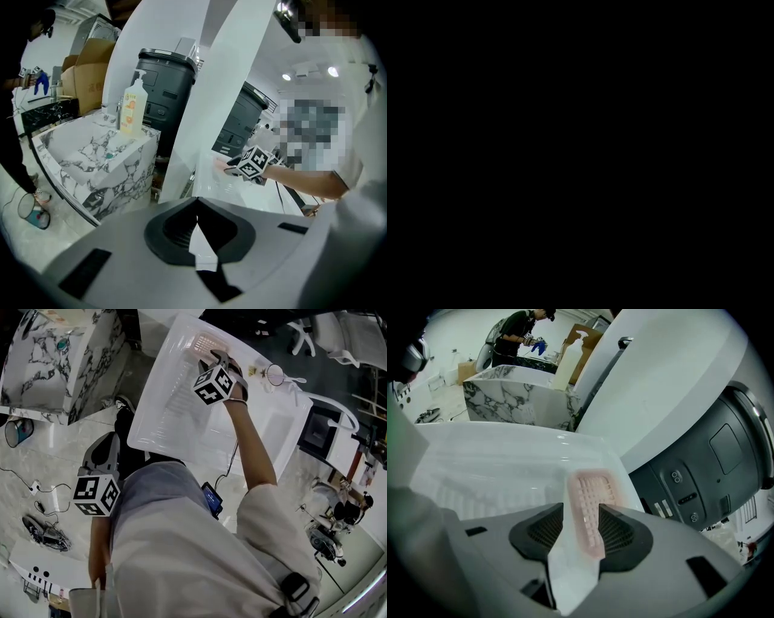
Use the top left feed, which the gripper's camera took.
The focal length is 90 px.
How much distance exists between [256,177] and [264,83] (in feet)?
23.76

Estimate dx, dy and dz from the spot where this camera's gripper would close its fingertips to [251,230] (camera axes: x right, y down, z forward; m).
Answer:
(0.028, -0.004, -0.067)

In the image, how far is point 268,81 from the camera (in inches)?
155.98

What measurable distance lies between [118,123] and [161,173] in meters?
0.62

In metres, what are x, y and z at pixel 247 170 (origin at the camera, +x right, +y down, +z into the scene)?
(0.171, 0.055, 0.271)

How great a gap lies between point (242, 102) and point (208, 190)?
2.439 ft

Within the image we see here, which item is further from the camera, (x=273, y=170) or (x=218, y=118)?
(x=218, y=118)

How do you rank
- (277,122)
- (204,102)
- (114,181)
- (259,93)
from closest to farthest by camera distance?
(114,181)
(204,102)
(259,93)
(277,122)

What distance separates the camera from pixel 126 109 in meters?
0.33

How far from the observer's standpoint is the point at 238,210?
0.07 m

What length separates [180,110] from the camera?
73.6 centimetres

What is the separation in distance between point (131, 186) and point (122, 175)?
0.11 m

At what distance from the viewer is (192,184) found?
65.4 cm

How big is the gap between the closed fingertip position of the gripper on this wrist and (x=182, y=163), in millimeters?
472

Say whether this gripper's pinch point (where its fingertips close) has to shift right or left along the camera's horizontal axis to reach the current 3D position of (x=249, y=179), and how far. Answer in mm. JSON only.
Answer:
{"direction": "right", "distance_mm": 187}

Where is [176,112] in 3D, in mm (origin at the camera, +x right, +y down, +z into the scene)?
(-161, -348, 736)

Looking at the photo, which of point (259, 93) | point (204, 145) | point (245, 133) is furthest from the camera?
point (245, 133)

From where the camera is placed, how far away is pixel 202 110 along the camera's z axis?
421 millimetres

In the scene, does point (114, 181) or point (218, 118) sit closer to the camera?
point (114, 181)

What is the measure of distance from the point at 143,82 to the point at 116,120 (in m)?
0.46

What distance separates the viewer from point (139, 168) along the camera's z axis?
1.145 feet

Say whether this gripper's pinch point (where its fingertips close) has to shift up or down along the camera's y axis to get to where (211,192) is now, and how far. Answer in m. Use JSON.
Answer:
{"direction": "down", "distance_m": 0.072}

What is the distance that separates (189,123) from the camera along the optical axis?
456 mm

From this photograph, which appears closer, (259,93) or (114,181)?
(114,181)

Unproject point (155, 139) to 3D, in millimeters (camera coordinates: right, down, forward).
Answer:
(-202, -70, 436)

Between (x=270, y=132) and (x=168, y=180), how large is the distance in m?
1.62

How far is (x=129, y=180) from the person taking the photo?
286mm
